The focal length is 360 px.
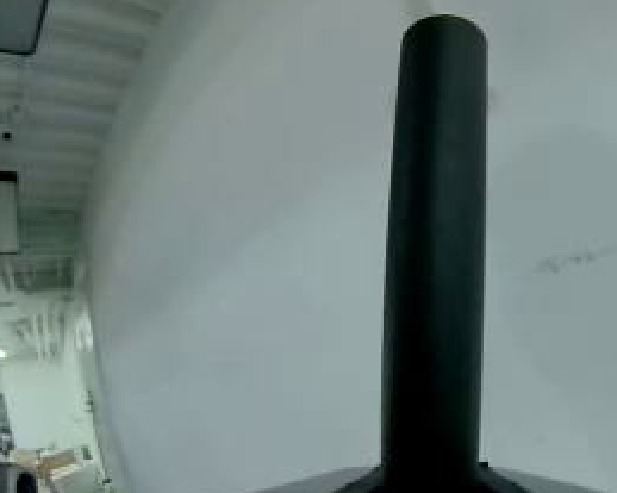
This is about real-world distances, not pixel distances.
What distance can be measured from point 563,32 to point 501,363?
0.394m

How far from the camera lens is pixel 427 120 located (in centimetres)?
8.2

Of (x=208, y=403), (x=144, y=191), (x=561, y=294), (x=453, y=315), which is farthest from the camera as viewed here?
(x=144, y=191)

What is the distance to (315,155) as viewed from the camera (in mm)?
617

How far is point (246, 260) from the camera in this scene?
78.8cm

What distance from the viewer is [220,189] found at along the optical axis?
892 millimetres

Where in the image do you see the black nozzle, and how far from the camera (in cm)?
(441,284), 7.5 cm

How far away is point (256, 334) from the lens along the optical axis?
0.762 metres

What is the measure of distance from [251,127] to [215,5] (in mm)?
551

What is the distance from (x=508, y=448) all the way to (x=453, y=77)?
1.420 feet

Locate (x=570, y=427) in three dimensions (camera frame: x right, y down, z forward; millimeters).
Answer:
(269, 198, 285)

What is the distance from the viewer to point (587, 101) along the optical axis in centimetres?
28.4

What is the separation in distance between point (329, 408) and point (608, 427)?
439 mm

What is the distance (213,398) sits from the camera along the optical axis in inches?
37.65

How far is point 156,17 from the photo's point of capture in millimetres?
1545

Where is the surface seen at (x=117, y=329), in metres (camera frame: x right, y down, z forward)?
(-0.999, 0.403, 1.864)

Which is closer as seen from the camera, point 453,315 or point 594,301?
point 453,315

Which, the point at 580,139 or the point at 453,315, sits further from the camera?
the point at 580,139
